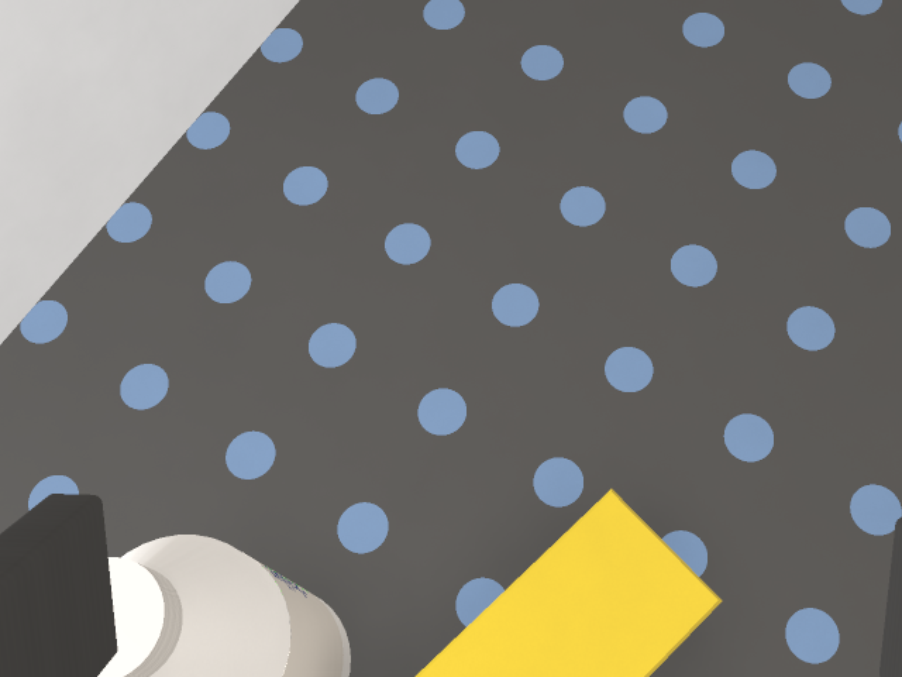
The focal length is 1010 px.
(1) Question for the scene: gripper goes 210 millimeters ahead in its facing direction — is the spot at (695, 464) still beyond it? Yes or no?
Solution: Yes
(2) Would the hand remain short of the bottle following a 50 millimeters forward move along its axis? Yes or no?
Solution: Yes
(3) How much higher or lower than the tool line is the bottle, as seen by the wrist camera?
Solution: Down: 75 millimeters
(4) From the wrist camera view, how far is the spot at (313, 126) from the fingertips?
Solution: Roughly 388 millimeters
